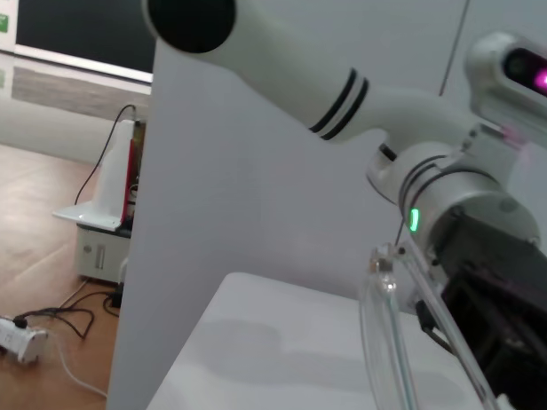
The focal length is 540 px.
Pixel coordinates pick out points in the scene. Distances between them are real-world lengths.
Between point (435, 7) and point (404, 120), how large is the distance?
29.7 cm

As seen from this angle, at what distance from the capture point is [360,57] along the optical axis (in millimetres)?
717

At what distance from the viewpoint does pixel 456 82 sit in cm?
71.0

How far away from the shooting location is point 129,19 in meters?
2.561

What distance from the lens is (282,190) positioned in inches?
30.26

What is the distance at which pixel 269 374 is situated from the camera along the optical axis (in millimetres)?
538

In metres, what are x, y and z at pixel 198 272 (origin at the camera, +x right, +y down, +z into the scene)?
(-0.114, 0.103, 0.816)

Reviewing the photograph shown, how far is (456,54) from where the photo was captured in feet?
2.298

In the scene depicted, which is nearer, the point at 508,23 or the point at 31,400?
the point at 508,23

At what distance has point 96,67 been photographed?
8.675ft

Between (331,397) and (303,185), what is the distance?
12.59 inches

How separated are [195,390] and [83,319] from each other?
1.344 m

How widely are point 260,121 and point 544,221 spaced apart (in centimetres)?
41.6

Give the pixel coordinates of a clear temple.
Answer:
(383,340)

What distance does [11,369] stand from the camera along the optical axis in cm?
141.4

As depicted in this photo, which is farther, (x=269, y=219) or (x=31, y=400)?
(x=31, y=400)

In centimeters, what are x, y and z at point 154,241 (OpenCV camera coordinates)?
(-18.0, 5.6, 81.4)

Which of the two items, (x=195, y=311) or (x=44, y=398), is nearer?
(x=195, y=311)
